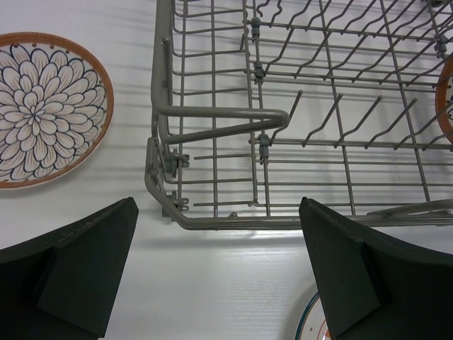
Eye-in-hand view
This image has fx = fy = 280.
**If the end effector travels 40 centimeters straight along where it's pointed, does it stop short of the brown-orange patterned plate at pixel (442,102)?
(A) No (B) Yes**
(A) No

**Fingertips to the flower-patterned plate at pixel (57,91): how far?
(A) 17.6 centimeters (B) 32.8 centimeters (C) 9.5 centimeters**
(B) 32.8 centimeters

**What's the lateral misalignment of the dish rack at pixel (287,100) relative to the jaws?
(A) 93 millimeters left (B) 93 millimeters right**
(B) 93 millimeters right

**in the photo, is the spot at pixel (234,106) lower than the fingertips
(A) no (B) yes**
(A) no

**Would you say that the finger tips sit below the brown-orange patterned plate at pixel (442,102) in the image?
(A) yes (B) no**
(A) yes

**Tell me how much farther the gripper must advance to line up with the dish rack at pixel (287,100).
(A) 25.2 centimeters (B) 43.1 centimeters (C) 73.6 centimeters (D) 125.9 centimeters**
(A) 25.2 centimeters

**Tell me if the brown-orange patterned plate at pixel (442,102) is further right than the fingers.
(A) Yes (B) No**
(A) Yes

